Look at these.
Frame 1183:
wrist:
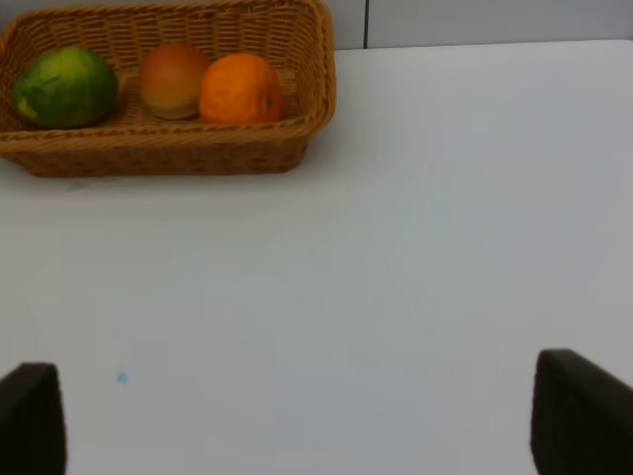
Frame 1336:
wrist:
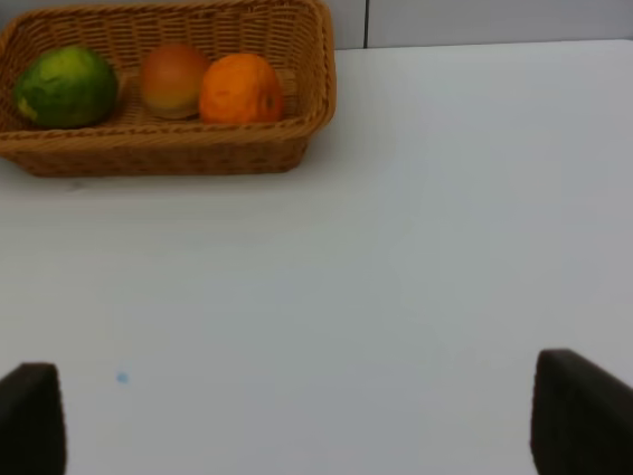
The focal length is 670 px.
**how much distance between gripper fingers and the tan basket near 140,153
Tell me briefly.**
Something like 0.445 m.

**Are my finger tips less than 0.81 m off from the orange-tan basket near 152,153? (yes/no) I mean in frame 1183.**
Yes.

